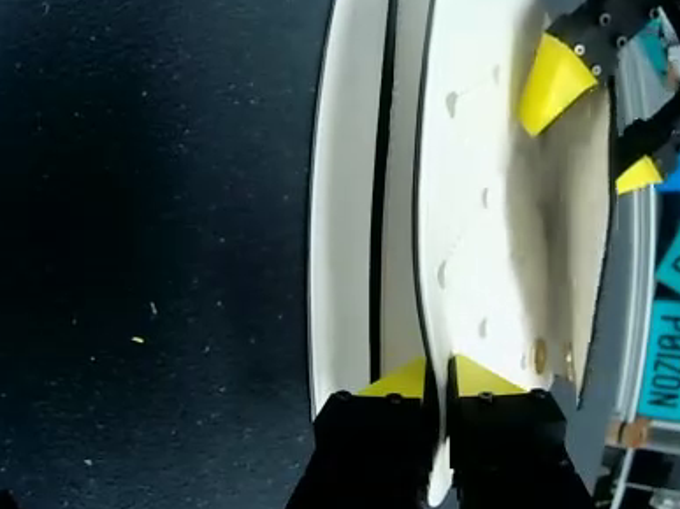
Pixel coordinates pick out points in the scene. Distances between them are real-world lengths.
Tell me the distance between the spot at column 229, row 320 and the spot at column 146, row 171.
5 cm
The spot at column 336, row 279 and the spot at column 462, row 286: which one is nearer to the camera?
the spot at column 462, row 286
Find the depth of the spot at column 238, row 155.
11 cm
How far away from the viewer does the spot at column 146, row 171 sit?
9 cm
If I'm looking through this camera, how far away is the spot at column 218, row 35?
10 cm
